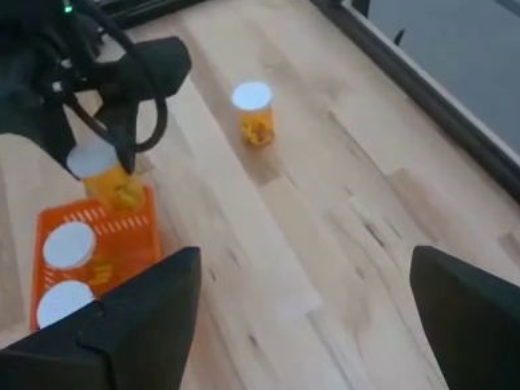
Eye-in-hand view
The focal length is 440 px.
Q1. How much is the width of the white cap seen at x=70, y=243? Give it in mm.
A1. A grasp on the white cap seen at x=70, y=243 requires a jaw opening of about 47mm.

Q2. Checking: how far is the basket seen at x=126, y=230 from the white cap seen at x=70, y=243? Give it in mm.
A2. A straight line from the basket seen at x=126, y=230 to the white cap seen at x=70, y=243 would be 78mm long.

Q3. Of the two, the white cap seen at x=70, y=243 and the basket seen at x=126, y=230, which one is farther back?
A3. From the camera's viewpoint, the farther of the white cap seen at x=70, y=243 and the basket seen at x=126, y=230 is the basket.

